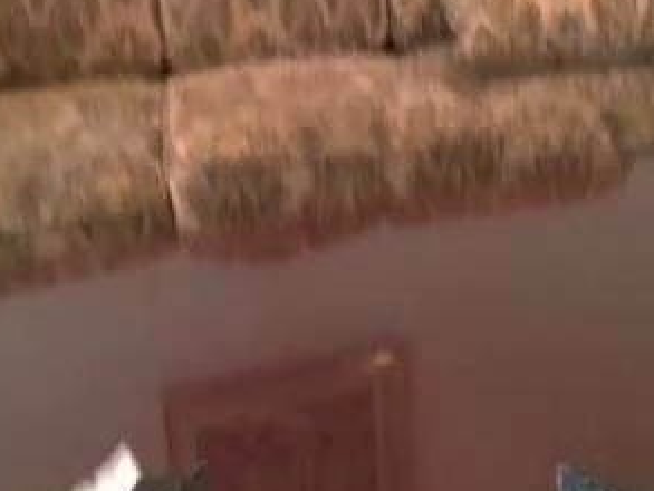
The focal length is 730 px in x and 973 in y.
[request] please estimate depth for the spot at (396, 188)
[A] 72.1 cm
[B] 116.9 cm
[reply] [B]
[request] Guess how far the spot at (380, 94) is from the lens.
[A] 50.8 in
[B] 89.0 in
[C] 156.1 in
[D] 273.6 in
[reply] [A]
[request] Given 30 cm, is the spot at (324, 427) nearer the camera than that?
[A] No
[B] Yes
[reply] [A]
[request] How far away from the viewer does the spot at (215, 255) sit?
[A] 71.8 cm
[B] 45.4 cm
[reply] [A]
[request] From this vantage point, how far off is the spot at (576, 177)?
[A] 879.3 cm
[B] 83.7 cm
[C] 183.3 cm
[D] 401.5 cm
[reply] [B]
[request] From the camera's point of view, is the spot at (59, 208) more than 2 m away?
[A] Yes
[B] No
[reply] [B]
